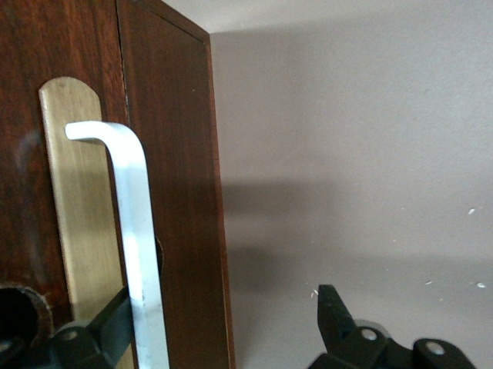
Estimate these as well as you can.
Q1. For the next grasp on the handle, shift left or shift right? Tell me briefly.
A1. left

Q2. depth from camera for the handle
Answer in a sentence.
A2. That's 4.6 inches.

